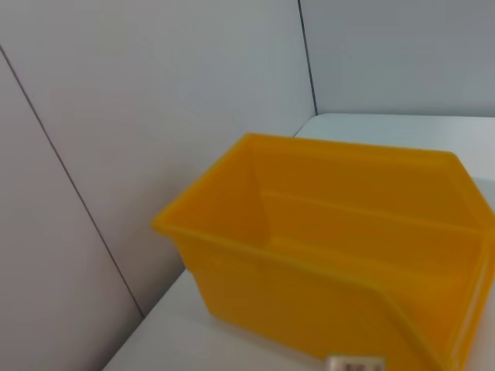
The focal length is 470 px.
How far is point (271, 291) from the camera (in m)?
0.33
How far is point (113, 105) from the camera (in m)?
0.41
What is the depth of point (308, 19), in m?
0.64
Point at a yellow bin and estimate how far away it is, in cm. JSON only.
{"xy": [329, 247], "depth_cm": 44.6}
